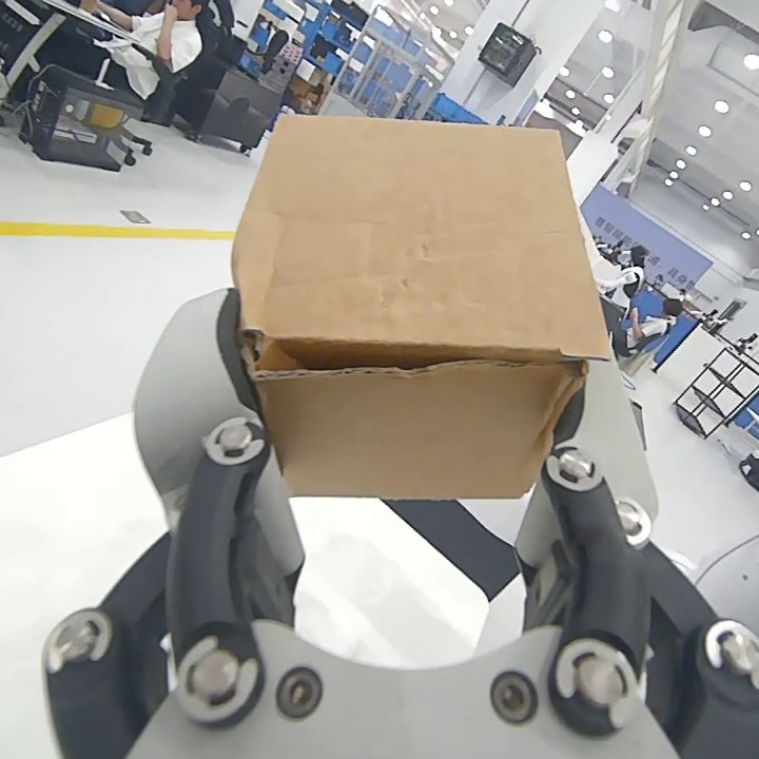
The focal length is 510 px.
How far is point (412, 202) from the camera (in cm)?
11.6
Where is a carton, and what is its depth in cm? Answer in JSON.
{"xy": [411, 285], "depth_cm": 10.3}
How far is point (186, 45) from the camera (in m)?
3.02
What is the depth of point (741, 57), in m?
6.76
